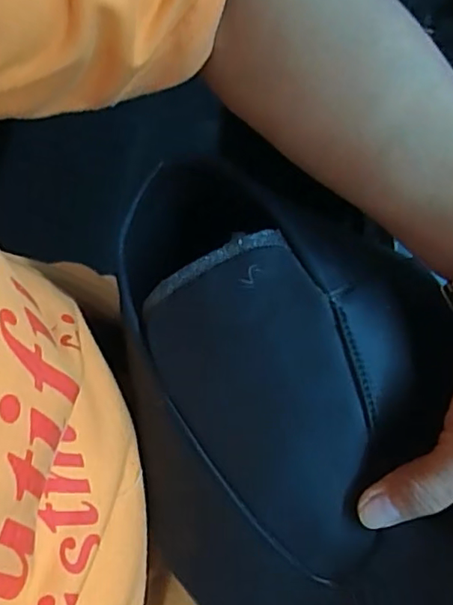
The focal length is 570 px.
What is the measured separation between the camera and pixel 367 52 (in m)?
0.21

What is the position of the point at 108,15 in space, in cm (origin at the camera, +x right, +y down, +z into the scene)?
(-3.9, -9.7, 19.8)

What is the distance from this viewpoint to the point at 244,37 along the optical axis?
0.738 ft

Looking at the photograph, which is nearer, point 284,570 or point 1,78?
point 1,78

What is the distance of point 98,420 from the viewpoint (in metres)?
0.27

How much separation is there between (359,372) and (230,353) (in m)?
0.06

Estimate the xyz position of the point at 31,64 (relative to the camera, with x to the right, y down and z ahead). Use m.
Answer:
(-0.067, -0.083, 0.206)

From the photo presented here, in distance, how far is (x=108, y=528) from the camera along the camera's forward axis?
0.805 ft

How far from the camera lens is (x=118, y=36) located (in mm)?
207

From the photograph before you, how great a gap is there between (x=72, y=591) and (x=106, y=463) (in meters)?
0.06

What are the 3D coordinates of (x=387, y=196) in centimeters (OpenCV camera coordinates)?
(6.7, -4.3, 23.2)

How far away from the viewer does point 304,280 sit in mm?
251

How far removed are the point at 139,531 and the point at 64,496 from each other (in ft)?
0.16

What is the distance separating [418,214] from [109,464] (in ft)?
0.58

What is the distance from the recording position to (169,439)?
0.901 feet

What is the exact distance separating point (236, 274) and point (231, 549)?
12.3 centimetres

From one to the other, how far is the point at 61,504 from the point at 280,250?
14.4cm

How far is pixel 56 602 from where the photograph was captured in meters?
0.22

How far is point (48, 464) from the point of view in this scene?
0.21 metres

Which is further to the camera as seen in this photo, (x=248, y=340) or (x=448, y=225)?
(x=248, y=340)

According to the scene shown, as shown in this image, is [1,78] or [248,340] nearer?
[1,78]
